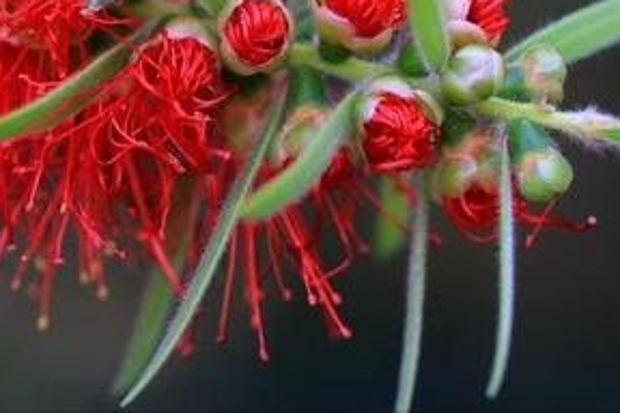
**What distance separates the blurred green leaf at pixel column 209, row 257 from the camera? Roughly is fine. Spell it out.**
Two hundred eighty-nine millimetres

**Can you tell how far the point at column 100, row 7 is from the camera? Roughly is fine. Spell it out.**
Three hundred thirteen millimetres

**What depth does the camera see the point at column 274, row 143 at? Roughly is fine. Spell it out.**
Three hundred six millimetres

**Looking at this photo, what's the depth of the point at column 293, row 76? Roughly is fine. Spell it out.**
Three hundred nine millimetres

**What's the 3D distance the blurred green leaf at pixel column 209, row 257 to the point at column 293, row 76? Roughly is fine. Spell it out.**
Twenty-nine millimetres

